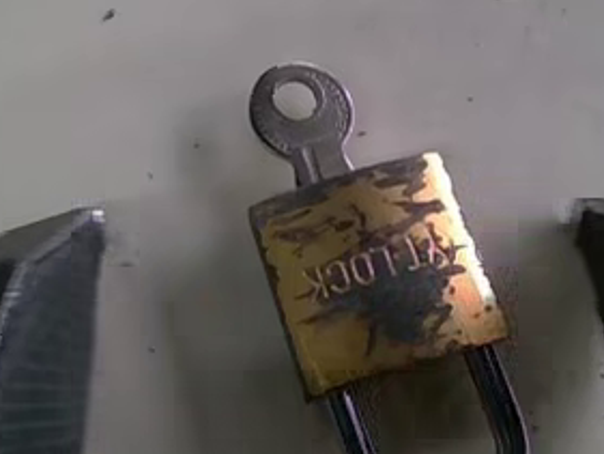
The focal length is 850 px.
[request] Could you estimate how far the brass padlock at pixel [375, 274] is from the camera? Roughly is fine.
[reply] approx. 9 centimeters
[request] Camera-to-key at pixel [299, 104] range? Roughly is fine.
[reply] approx. 11 centimeters
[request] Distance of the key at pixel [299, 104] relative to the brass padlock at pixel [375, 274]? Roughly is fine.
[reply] approx. 3 centimeters
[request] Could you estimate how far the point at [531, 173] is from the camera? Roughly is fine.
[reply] approx. 11 centimeters
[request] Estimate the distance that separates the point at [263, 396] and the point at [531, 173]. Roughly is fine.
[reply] approx. 4 centimeters
